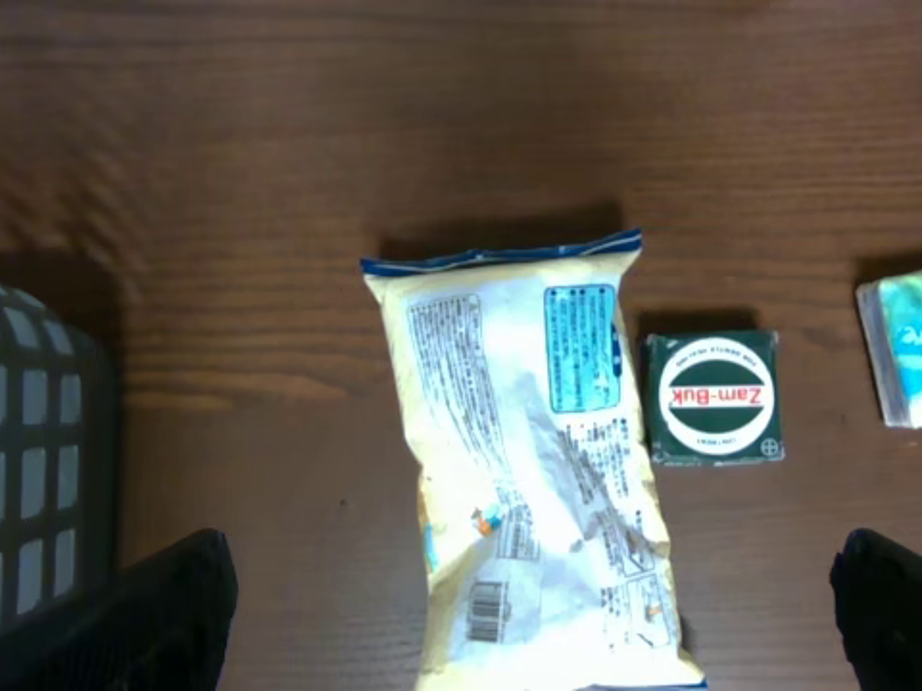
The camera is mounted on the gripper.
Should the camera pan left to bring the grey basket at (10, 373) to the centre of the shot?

yes

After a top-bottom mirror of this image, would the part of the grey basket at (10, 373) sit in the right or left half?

left

